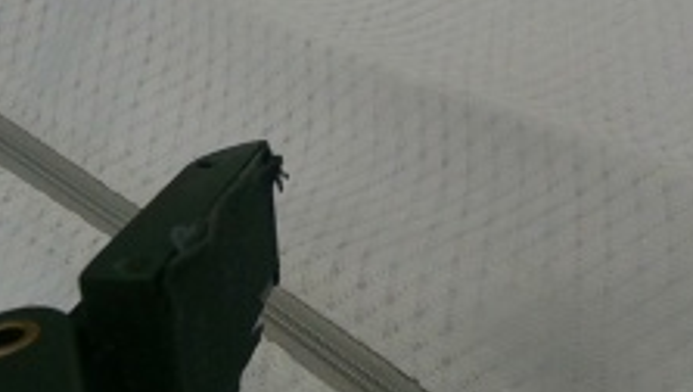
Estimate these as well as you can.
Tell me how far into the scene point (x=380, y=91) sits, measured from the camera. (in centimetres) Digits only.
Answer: 18.9
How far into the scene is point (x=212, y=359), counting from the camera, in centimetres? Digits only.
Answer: 8.1
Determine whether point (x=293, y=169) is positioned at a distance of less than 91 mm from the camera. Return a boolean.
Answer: false
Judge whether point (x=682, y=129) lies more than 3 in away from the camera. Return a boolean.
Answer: true
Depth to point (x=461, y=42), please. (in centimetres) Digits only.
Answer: 20.9
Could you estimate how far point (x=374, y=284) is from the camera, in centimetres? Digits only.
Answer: 16.5
